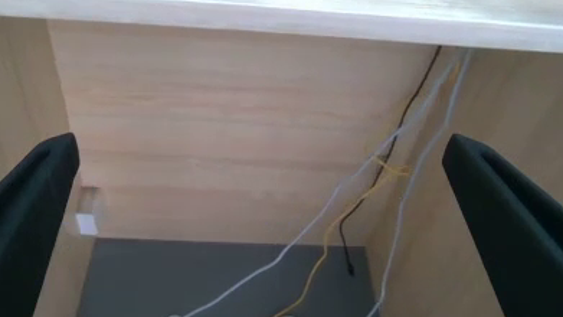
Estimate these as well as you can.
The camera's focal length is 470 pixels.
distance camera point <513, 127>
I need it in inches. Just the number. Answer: 30.2
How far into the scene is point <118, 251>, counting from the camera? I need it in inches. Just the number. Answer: 47.2
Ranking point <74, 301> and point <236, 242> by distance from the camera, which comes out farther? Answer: point <236, 242>
